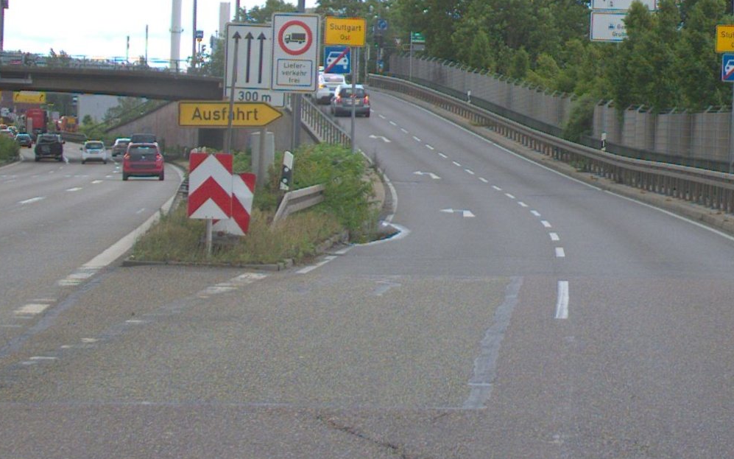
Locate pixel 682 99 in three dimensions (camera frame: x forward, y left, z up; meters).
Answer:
(73.64, -9.25, 3.80)

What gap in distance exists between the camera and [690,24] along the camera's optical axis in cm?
7415

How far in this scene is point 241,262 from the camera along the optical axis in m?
28.8

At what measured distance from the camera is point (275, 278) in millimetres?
27303

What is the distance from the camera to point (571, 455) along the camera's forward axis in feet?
39.8

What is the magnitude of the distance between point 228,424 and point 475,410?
170 cm

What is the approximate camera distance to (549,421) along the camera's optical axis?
13553mm

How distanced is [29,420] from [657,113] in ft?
219

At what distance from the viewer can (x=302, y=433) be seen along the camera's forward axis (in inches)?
507

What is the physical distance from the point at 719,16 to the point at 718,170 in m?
5.13

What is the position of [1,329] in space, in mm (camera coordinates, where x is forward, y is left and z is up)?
(20022, 2877, -782)

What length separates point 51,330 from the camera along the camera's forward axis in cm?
1961

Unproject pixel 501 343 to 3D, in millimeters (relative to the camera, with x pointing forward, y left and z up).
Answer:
(18973, -1014, -850)

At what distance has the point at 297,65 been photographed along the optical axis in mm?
48263

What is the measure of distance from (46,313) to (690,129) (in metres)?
51.3

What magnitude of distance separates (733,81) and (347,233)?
102ft

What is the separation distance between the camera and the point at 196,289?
82.6ft

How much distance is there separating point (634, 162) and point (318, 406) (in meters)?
63.1
